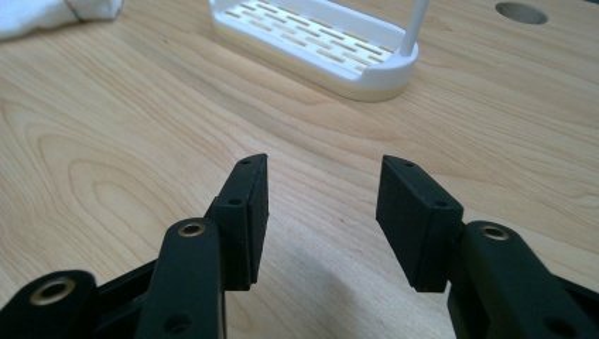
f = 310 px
depth from camera for pixel (x=293, y=307)
Answer: 12 cm
Judging from the image, how far is pixel (x=527, y=61) from pixel (x=524, y=120)?
Answer: 8 cm
Which is at less depth: pixel (x=249, y=168) or pixel (x=373, y=242)?
Answer: pixel (x=249, y=168)
Which is farther out, pixel (x=527, y=61) or pixel (x=319, y=287)?
Answer: pixel (x=527, y=61)
What's the distance from my viewpoint to pixel (x=238, y=93)?
Answer: 20 cm
